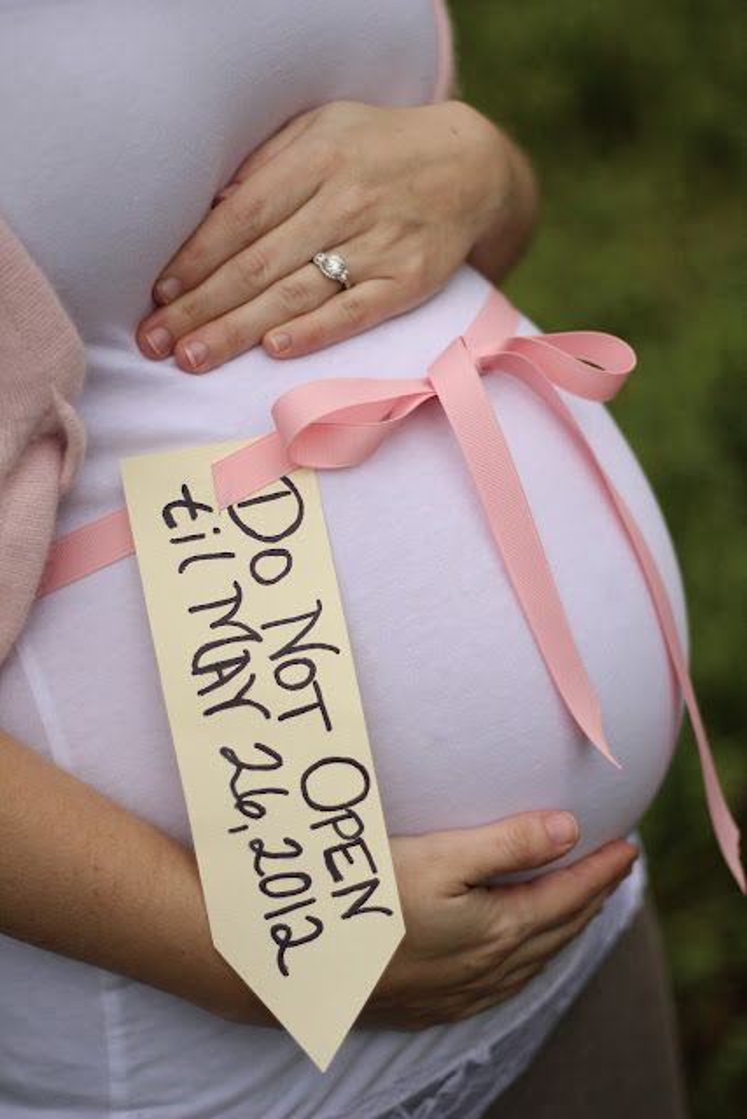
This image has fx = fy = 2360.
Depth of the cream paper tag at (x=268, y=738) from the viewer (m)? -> about 0.924 m
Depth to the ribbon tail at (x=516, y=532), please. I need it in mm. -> about 965 mm
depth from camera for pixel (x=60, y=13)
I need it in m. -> about 0.917 m
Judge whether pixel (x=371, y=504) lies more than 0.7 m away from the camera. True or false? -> true
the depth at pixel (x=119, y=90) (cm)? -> about 92.2 cm
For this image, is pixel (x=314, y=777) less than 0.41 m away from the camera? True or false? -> false
